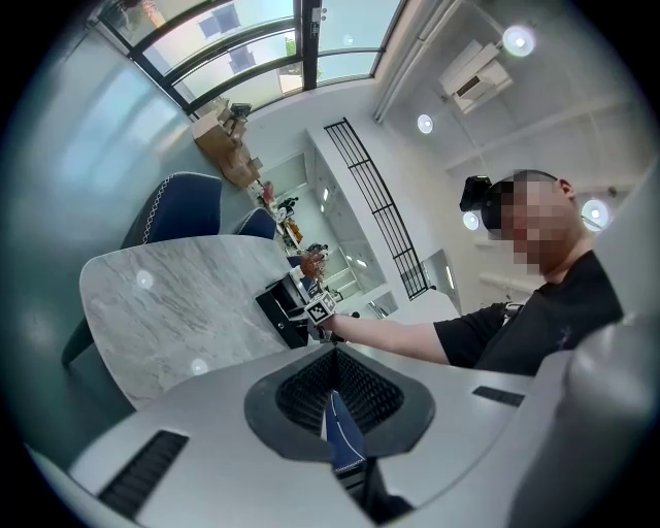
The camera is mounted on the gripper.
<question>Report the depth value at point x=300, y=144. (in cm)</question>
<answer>Approximately 403.1 cm</answer>
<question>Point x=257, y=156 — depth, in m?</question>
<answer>Approximately 3.595 m</answer>
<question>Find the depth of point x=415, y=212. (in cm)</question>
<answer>Approximately 421.0 cm</answer>
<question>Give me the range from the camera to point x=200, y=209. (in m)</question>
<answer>Approximately 0.341 m</answer>
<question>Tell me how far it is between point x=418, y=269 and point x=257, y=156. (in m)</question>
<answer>Approximately 5.830 m</answer>
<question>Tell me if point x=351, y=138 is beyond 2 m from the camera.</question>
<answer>Yes</answer>
